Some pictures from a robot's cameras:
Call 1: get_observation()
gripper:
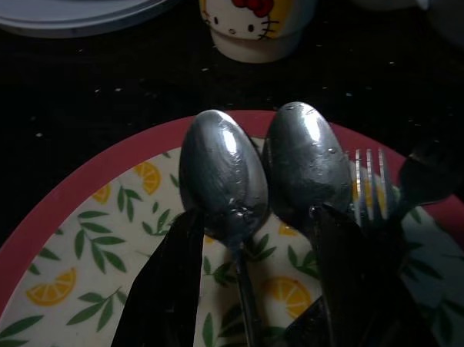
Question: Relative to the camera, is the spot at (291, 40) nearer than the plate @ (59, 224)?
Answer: no

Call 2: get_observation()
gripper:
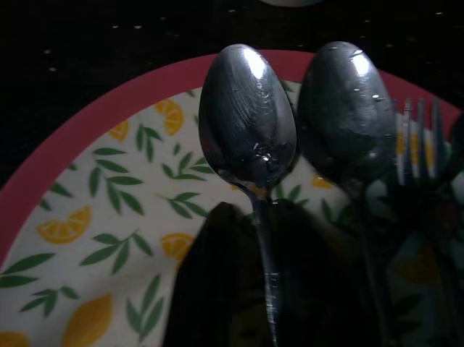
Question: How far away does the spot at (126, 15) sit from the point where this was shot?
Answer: around 7.4 in

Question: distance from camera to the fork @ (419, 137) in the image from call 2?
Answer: around 4.7 in

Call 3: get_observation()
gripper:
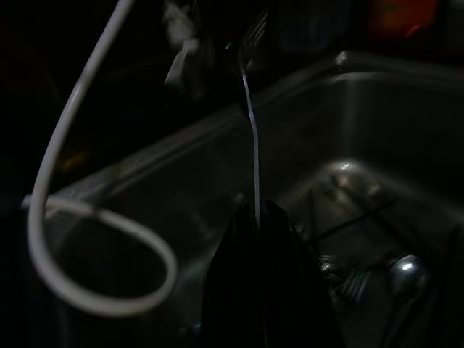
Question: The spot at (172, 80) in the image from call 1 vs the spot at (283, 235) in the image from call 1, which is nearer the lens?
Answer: the spot at (283, 235) in the image from call 1

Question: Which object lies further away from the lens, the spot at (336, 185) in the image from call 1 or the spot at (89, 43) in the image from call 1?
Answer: the spot at (89, 43) in the image from call 1

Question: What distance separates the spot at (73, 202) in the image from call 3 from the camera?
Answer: around 12.1 in

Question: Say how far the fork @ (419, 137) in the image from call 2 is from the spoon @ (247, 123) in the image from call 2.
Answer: around 2.8 in

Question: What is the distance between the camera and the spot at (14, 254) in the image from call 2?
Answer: around 4.0 in

